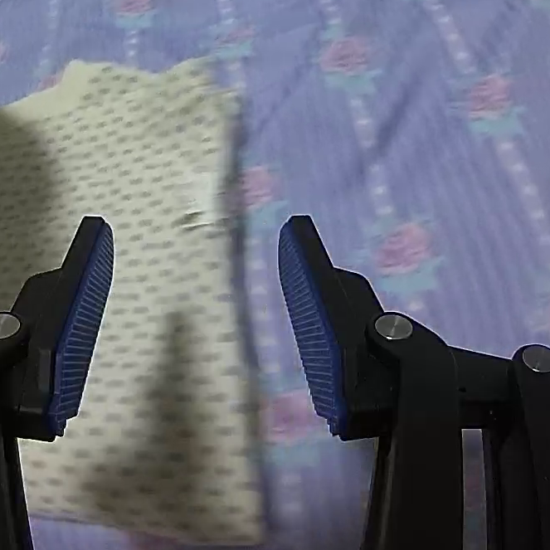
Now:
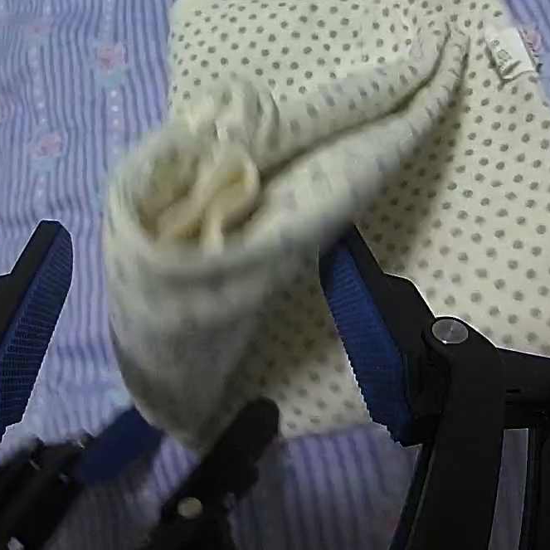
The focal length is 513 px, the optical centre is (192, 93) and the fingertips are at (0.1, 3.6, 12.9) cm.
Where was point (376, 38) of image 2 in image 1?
[100, 157]
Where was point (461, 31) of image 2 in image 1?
[175, 162]
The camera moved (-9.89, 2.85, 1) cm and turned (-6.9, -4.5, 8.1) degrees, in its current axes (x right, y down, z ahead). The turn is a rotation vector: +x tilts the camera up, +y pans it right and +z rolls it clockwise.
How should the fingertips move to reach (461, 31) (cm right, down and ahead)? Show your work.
Match in image 1: (175, 162)
Lens distortion: too large to triangulate
Depth ~ 18.9 cm
Right of the camera ~ 11.0 cm
Down from the camera ~ -2.6 cm
From the fingertips = (right, down, depth) - fingertips = (11.0, -2.6, 18.9) - (0.1, 3.6, 12.9) = (10.9, -6.2, 6.0) cm
If I closed now, would that point be between the fingertips? no
